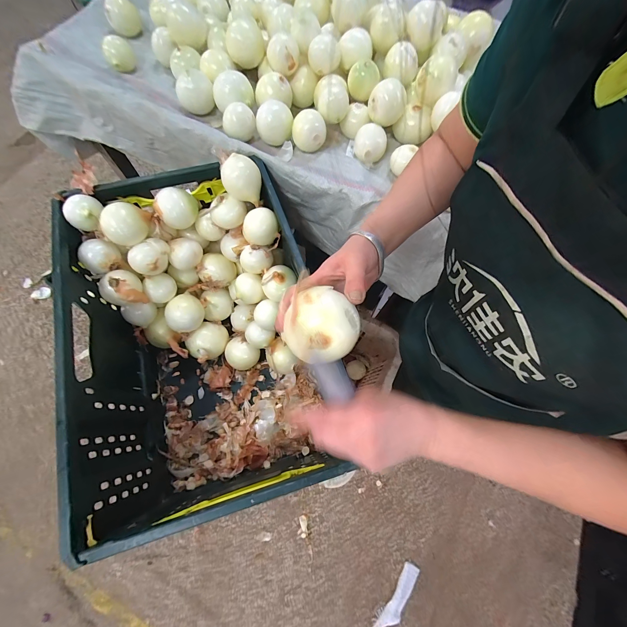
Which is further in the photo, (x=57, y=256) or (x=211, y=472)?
(x=211, y=472)

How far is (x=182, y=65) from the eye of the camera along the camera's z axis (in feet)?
1.995

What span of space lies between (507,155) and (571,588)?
62.73 inches

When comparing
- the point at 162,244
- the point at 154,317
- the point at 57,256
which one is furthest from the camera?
the point at 154,317

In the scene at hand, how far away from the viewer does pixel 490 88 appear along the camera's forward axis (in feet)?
0.805

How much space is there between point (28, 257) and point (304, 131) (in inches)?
66.48

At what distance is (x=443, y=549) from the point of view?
3.350 ft

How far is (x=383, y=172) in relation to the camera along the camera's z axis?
583mm

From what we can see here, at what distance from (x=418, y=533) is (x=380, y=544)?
15.8 cm

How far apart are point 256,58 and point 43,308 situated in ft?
4.815

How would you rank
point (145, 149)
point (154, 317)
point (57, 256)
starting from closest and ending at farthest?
point (57, 256) < point (154, 317) < point (145, 149)

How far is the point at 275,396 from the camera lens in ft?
2.144

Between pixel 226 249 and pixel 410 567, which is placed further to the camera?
pixel 410 567

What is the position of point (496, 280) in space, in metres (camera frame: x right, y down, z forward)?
(0.189, -0.033, 0.275)

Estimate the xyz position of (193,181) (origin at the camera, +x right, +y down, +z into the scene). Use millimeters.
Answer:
(-247, -271, 550)

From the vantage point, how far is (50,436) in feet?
3.763

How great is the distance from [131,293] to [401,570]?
4.266 feet

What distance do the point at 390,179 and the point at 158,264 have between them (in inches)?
20.34

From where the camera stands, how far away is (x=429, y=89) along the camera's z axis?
0.544 m

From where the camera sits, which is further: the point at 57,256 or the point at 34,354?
the point at 34,354

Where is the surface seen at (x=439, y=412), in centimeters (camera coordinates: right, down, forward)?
(13.5, 10.6, 28.7)

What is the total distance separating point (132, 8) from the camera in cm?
64.6

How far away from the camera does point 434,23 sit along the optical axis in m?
0.562
